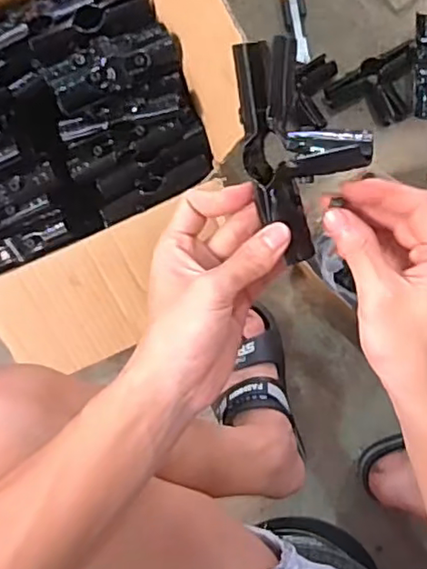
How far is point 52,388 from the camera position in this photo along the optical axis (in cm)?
46.8

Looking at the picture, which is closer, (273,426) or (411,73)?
(273,426)

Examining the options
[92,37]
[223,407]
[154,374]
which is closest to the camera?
[154,374]

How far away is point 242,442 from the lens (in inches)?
25.55

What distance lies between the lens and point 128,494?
1.246 ft

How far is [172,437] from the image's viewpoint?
38.9 centimetres

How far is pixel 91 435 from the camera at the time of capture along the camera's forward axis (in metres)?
0.367

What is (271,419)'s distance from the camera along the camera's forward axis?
0.693m

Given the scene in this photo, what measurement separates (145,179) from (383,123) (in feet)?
1.097

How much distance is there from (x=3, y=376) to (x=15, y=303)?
0.755ft

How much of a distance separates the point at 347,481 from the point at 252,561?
0.251 m

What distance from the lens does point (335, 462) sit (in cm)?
78.3

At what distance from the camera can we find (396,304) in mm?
337

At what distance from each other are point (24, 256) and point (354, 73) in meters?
0.471

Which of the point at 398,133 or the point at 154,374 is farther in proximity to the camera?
the point at 398,133

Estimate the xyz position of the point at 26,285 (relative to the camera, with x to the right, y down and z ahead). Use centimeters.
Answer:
(-20.3, 0.3, 69.1)

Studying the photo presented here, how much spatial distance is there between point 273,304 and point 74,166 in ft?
0.970

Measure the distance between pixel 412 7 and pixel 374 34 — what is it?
62 millimetres

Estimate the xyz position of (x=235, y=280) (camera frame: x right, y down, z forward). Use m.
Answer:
(0.014, -0.002, 0.367)

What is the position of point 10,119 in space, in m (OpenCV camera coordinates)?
(-0.206, -0.168, 0.653)

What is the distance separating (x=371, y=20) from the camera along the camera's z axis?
0.800 m

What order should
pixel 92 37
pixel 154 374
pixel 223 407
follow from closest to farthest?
pixel 154 374 → pixel 92 37 → pixel 223 407

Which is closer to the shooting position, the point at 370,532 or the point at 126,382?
the point at 126,382
